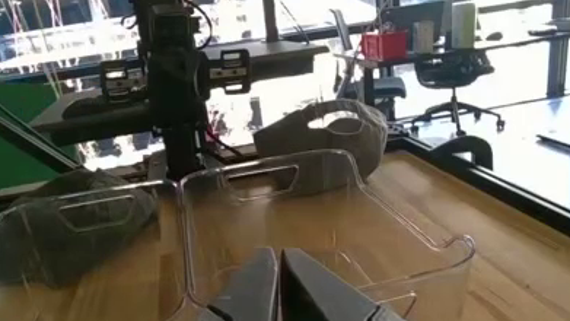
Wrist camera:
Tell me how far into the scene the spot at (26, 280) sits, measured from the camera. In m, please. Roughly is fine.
about 0.50 metres
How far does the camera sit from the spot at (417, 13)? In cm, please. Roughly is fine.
about 308 centimetres
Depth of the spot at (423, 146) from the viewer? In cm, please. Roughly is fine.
about 78 centimetres
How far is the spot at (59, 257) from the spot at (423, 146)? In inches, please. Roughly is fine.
about 22 inches
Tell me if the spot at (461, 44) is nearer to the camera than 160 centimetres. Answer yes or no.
no
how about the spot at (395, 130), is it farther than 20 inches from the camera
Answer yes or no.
yes
